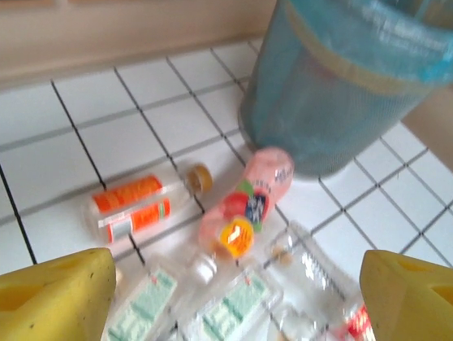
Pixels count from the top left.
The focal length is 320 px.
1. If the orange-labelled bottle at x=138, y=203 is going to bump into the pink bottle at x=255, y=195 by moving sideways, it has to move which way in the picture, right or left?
right
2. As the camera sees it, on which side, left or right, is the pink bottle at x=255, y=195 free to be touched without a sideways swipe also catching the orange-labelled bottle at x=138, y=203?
right
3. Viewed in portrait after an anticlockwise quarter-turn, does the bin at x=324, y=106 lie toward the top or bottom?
top
